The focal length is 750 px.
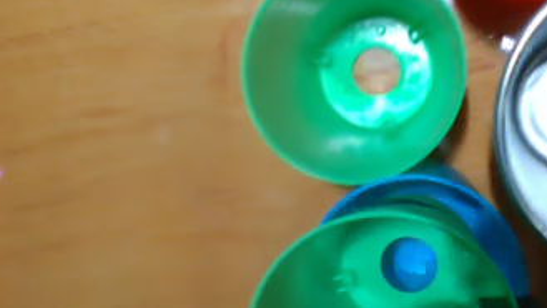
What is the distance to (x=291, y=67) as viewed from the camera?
31.9cm

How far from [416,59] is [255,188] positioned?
3.82 inches

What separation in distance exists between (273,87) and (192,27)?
78 mm

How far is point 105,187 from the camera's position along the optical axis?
374 millimetres

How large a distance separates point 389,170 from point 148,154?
0.138 meters

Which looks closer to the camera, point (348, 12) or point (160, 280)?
point (348, 12)

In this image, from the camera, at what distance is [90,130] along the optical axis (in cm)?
37.3

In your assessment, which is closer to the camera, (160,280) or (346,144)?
(346,144)

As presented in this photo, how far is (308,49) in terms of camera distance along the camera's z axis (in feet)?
1.082

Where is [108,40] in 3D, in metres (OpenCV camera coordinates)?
(-0.076, -0.053, 0.367)

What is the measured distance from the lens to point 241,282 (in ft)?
1.197

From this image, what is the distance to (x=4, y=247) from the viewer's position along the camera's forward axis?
0.388 meters

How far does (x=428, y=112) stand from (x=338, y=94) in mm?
45

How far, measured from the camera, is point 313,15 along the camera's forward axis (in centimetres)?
31.1

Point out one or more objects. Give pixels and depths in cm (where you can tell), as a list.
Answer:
- free green cup [358,64]: 34.0 cm
- blue cup [436,195]
- held green cup [358,297]

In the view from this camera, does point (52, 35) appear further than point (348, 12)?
Yes

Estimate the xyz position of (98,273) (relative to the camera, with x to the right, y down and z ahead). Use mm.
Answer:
(-83, 57, 379)

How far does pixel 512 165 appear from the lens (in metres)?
0.209
